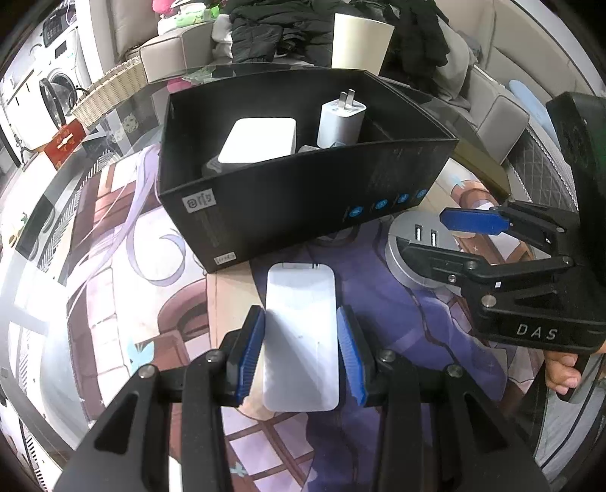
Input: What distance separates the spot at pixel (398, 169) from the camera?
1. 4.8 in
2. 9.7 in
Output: 1
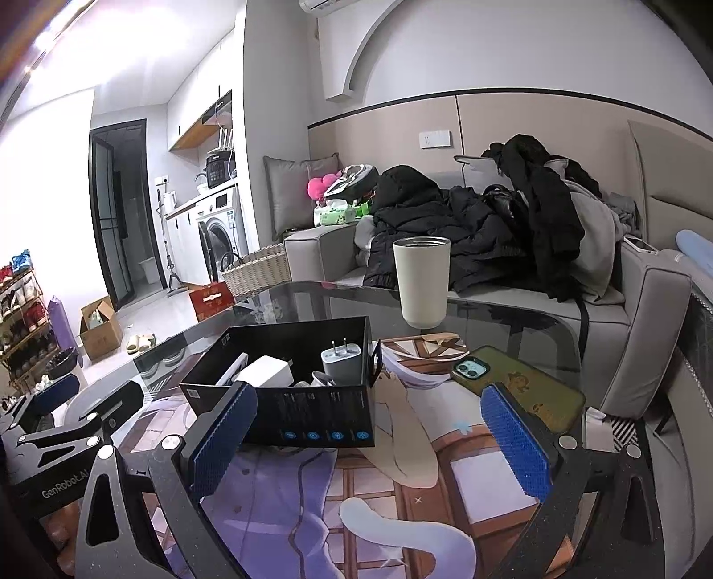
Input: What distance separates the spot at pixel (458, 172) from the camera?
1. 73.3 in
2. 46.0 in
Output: 2
